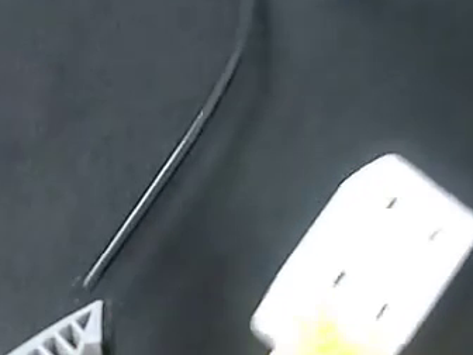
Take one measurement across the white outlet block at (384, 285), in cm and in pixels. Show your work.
Real size ≈ 3.1 cm
Endpoints: (308, 232), (425, 315)
Apparent size = √((425 − 308)² + (315 − 232)²) = 143 px
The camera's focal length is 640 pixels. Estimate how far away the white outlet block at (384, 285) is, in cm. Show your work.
Depth = focal length × real size ÷ apparent size = 640 × 3.1 ÷ 143 = 13.9 cm
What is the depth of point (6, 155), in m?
0.176
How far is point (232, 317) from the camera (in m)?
0.164
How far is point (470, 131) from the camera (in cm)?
16.9
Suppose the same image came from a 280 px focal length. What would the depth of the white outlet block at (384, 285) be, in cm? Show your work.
Depth = focal length × real size ÷ apparent size = 280 × 3.1 ÷ 143 = 6.1 cm
